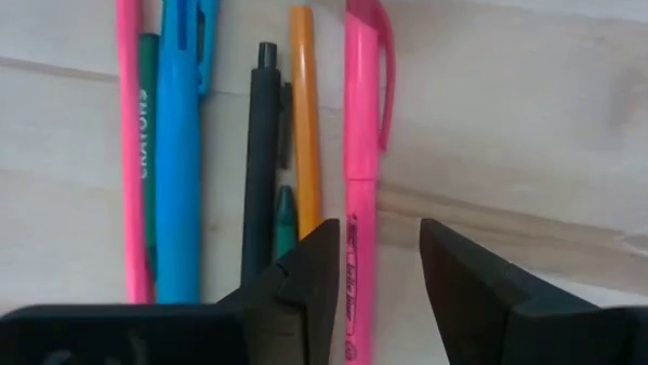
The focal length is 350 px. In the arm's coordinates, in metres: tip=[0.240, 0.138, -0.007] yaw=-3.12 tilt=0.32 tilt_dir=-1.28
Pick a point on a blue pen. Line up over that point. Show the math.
Blue pen: at (179, 138)
Where the gripper would land: (380, 227)
Offset right in the image: about -0.067 m
Offset up in the image: about 0.029 m
Image right, in the arm's axes = (cos(yaw), sin(yaw)) = (cos(-3.12), sin(-3.12)) = (-1.000, -0.022)
Image up, in the arm's axes = (-sin(yaw), cos(yaw)) = (0.022, -1.000)
Move = offset right * image right + offset up * image up = -0.067 * (-1.000, -0.022) + 0.029 * (0.022, -1.000) = (0.068, -0.028) m
Goal = tip + move = (0.240, 0.138) + (0.068, -0.028) = (0.308, 0.110) m
Length of the move = sqrt(0.068^2 + (-0.028)^2) = 0.074 m
Lined up already (within 0.02 m)? 0.074 >= 0.02, so no
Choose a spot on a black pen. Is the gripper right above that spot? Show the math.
Black pen: at (261, 159)
Where the gripper would land: (380, 227)
Offset right in the image: about -0.041 m
Offset up in the image: about 0.022 m
Image right, in the arm's axes = (cos(yaw), sin(yaw)) = (cos(-3.12), sin(-3.12)) = (-1.000, -0.022)
Image up, in the arm's axes = (-sin(yaw), cos(yaw)) = (0.022, -1.000)
Move = offset right * image right + offset up * image up = -0.041 * (-1.000, -0.022) + 0.022 * (0.022, -1.000) = (0.041, -0.021) m
Goal = tip + move = (0.240, 0.138) + (0.041, -0.021) = (0.281, 0.117) m
Length of the move = sqrt(0.041^2 + (-0.021)^2) = 0.046 m
Lined up (within 0.02 m)? 0.046 >= 0.02, so no
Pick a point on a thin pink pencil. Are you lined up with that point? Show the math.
Thin pink pencil: at (131, 128)
Where the gripper would land: (380, 227)
Offset right in the image: about -0.088 m
Offset up in the image: about 0.033 m
Image right, in the arm's axes = (cos(yaw), sin(yaw)) = (cos(-3.12), sin(-3.12)) = (-1.000, -0.022)
Image up, in the arm's axes = (-sin(yaw), cos(yaw)) = (0.022, -1.000)
Move = offset right * image right + offset up * image up = -0.088 * (-1.000, -0.022) + 0.033 * (0.022, -1.000) = (0.089, -0.031) m
Goal = tip + move = (0.240, 0.138) + (0.089, -0.031) = (0.329, 0.107) m
Length of the move = sqrt(0.089^2 + (-0.031)^2) = 0.094 m
Lined up (within 0.02 m)? 0.094 >= 0.02, so no
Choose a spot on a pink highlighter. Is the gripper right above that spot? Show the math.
Pink highlighter: at (362, 128)
Where the gripper would land: (380, 227)
Offset right in the image: about -0.005 m
Offset up in the image: about 0.032 m
Image right, in the arm's axes = (cos(yaw), sin(yaw)) = (cos(-3.12), sin(-3.12)) = (-1.000, -0.022)
Image up, in the arm's axes = (-sin(yaw), cos(yaw)) = (0.022, -1.000)
Move = offset right * image right + offset up * image up = -0.005 * (-1.000, -0.022) + 0.032 * (0.022, -1.000) = (0.006, -0.032) m
Goal = tip + move = (0.240, 0.138) + (0.006, -0.032) = (0.246, 0.106) m
Length of the move = sqrt(0.006^2 + (-0.032)^2) = 0.033 m
Lined up (within 0.02 m)? 0.033 >= 0.02, so no
